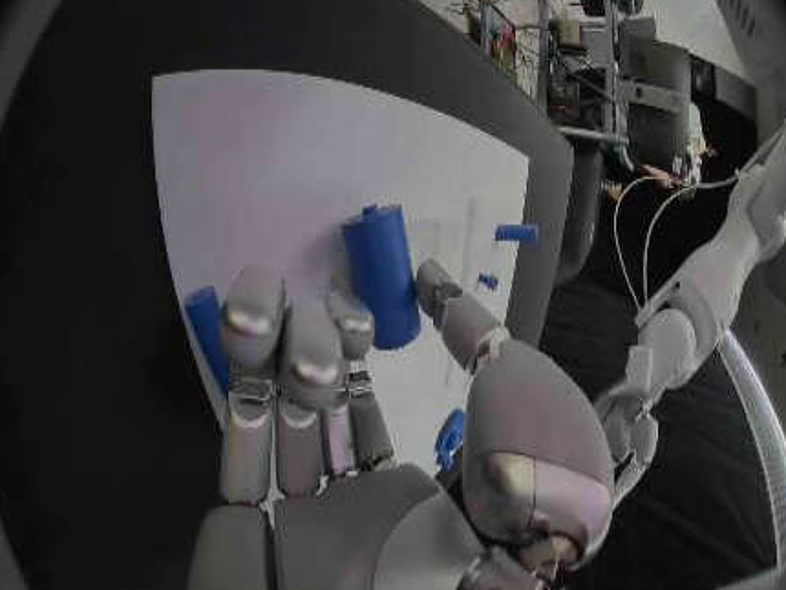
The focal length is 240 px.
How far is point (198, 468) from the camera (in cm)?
11.1
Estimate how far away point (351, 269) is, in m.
0.13
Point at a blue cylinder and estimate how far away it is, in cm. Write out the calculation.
Position in the image: (377, 251)
Edge pixels: (353, 282), (411, 272)
Size in the image = sqrt((411 - 353)**2 + (282 - 272)**2) = 59 px
True size ~ 3.1 cm
Depth = focal length * true size / size in the image = 240 * 3.1 / 59 = 12.6 cm
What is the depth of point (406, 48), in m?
0.12
